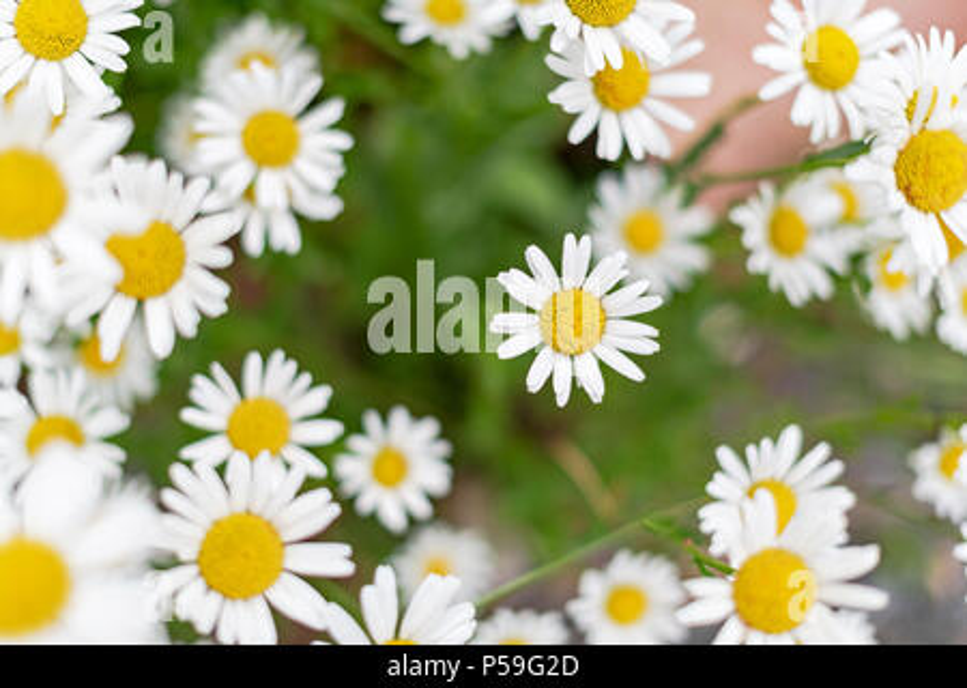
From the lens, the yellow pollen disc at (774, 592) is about 17.5 centimeters away.
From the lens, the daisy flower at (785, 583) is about 17.5 centimeters away.
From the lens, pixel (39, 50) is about 18.1 centimeters away.
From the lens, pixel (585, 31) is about 17.8 centimeters away.
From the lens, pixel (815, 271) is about 21.3 centimeters away.
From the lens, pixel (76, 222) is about 15.8 centimeters away.
